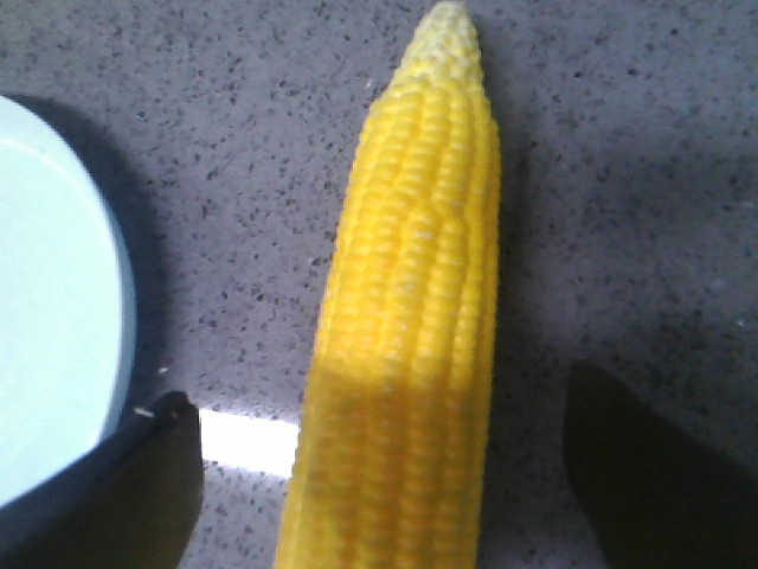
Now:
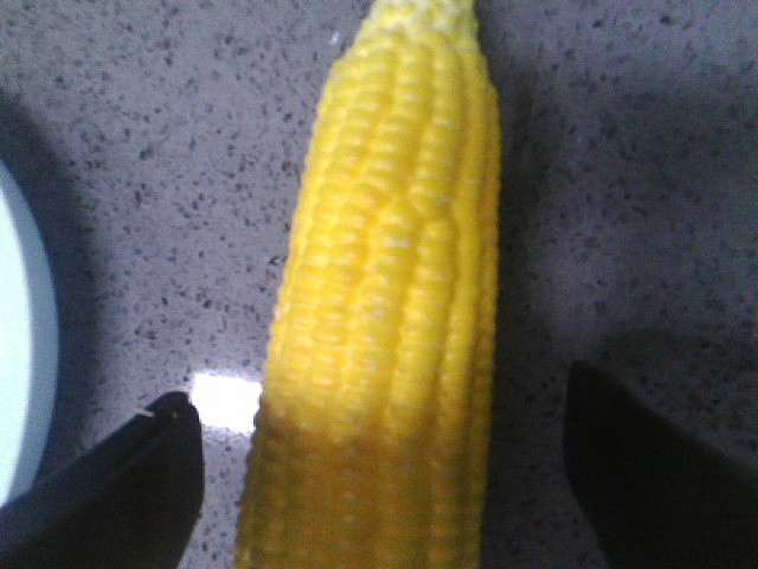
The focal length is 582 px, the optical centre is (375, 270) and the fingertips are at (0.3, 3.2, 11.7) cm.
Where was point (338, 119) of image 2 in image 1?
[377, 143]
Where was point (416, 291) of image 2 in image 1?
[437, 271]
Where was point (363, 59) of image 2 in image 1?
[396, 99]
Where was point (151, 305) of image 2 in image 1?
[213, 298]
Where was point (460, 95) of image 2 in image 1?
[470, 127]
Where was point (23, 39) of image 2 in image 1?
[111, 81]
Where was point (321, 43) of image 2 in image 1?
[358, 87]
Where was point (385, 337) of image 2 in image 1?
[414, 304]
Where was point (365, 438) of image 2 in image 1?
[398, 379]
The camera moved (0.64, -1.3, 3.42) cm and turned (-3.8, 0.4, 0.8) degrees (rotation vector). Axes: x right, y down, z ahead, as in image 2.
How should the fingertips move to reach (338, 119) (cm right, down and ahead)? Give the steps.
Same point in image 1: (377, 143)
Lens distortion: small
With the camera's turn undone = (377, 143) rotated by (3.8, -0.4, -0.8) degrees = (371, 102)
Disparity in x = 371 - 338 = 33 px
Pixels from centre = 371 - 375 = -4 px
Depth = (focal length * move right - pixels from centre * move ahead) / disparity = (582 * 0.64 - (-4) * 3.42) / 33 = (372.48 - (-13.68)) / 33 = 386.16 / 33 = 11.7 cm
Right of the camera = (x - centre x) * depth / focal length = (338 - 375) * 11.7 / 582 = -0.7 cm
Down from the camera = (y - centre y) * depth / focal length = (119 - 270) * 11.7 / 582 = -3.0 cm
Offset = (right, down, depth) - fingertips = (-0.7, -3.0, 11.7) - (0.3, 3.2, 11.7) = (-1.0, -6.2, 0.0) cm
Between the fingers? no
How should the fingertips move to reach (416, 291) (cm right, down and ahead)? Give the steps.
Same point in image 1: (437, 271)
Lens distortion: small
With the camera's turn undone = (437, 271) rotated by (3.8, -0.4, -0.8) degrees = (433, 232)
Disparity in y = 232 - 291 = -59 px
Pixels from centre = 232 - 270 = -38 px
Depth = (focal length * move down - pixels from centre * move ahead) / disparity = (582 * (-1.3) - (-38) * 3.42) / (-59) = (-756.6 - (-129.96)) / (-59) = -626.64 / (-59) = 10.6 cm
Right of the camera = (x - centre x) * depth / focal length = (416 - 375) * 10.6 / 582 = 0.7 cm
Down from the camera = (y - centre y) * depth / focal length = (291 - 270) * 10.6 / 582 = 0.4 cm
Offset = (right, down, depth) - fingertips = (0.7, 0.4, 10.6) - (0.3, 3.2, 11.7) = (0.4, -2.8, -1.1) cm
Between the fingers? no
